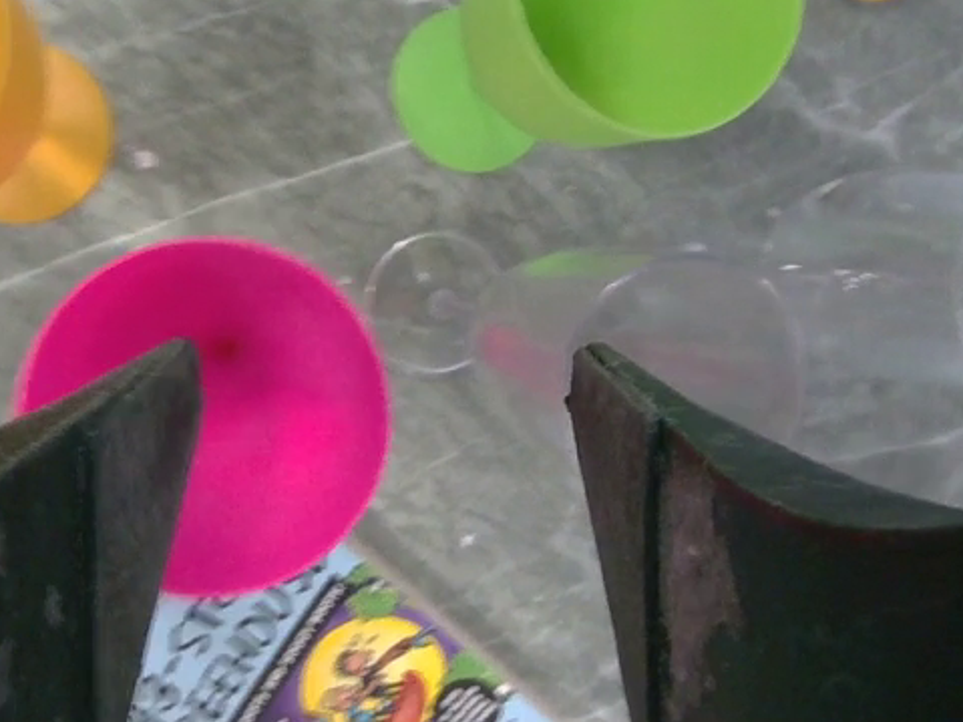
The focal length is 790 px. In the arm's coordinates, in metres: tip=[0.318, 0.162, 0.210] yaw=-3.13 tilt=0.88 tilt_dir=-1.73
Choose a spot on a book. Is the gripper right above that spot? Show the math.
Book: pixel (326, 660)
Going straight down, the gripper lands at: (370, 329)
Offset right in the picture ≈ 0.003 m
Offset up in the picture ≈ -0.155 m
Picture right, in the arm's axes = (cos(yaw), sin(yaw)) = (cos(-3.13), sin(-3.13)) = (-1.000, -0.012)
Picture up, in the arm's axes = (-sin(yaw), cos(yaw)) = (0.012, -1.000)
Move = offset right * picture right + offset up * picture up = 0.003 * (-1.000, -0.012) + (-0.155) * (0.012, -1.000) = (-0.005, 0.155) m
Target = tip + move = (0.318, 0.162) + (-0.005, 0.155) = (0.313, 0.317) m
Distance to move = sqrt((-0.005)^2 + 0.155^2) = 0.155 m
Lined up (within 0.02 m)? 0.155 >= 0.02, so no
